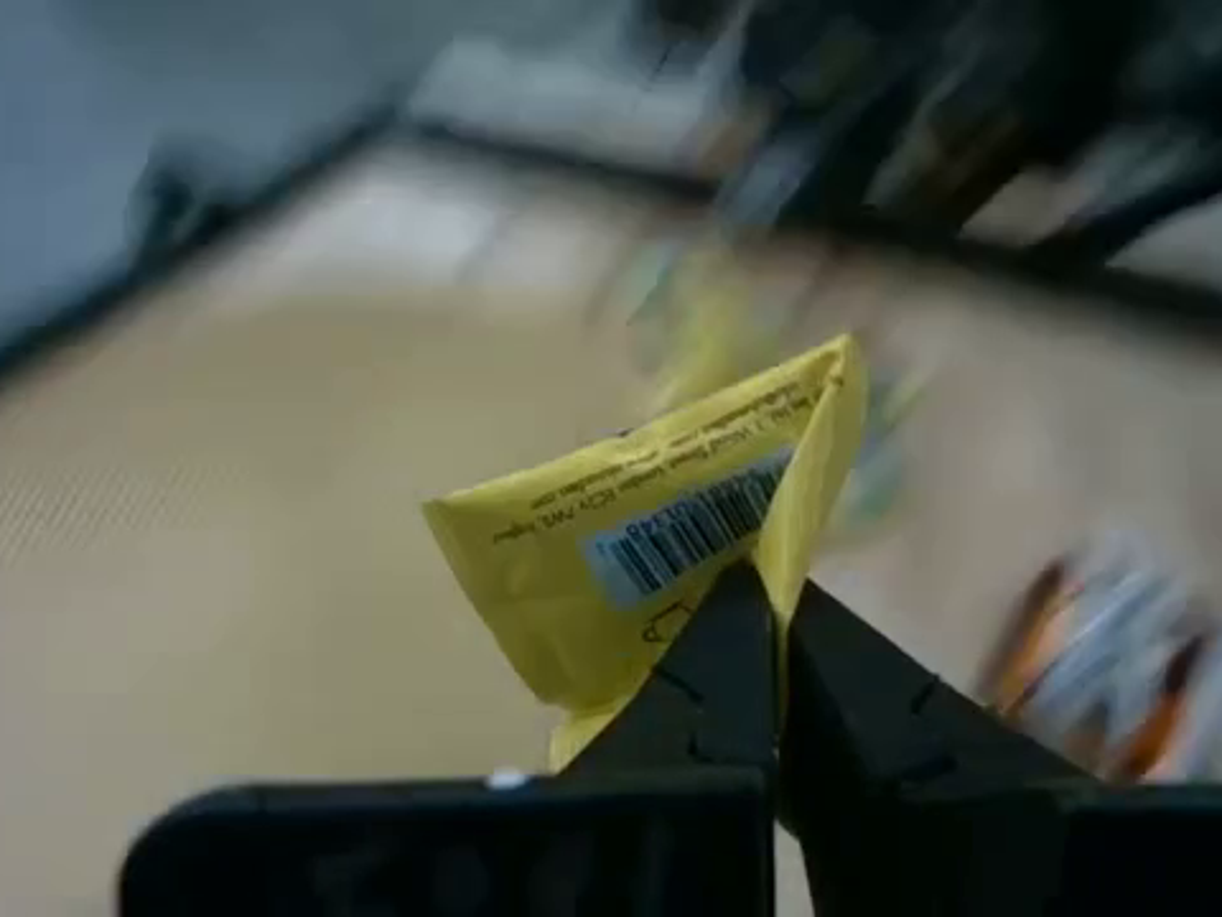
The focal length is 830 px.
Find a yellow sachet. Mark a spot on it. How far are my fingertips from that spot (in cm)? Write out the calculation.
Where the fingertips would meet: at (781, 610), depth ≈ 11.0 cm
Yellow sachet: at (586, 543), depth ≈ 10.7 cm
Ahead = object depth − fingertip depth = 10.7 − 11.0 = -0.3 cm
Right of the fingertips ≈ -2.5 cm
Down from the fingertips ≈ -0.9 cm
Distance = √(ahead² + right² + down²) = √((-0.3)² + (-2.5)² + (-0.9)²) = 2.7 cm
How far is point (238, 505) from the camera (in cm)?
37.3
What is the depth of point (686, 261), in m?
0.542
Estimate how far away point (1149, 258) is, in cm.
56.3
